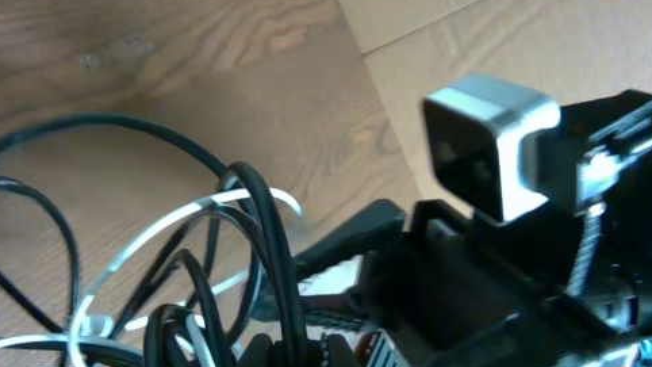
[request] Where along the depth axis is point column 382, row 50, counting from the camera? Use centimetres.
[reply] 79.8cm
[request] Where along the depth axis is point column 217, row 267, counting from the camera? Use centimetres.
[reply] 40.3cm
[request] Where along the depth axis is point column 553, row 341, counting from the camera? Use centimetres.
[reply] 13.3cm
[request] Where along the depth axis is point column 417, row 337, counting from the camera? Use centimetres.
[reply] 18.3cm
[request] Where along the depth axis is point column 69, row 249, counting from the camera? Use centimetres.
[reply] 29.7cm
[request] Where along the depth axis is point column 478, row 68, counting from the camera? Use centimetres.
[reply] 75.0cm
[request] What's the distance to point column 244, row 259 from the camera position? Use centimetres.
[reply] 43.5cm
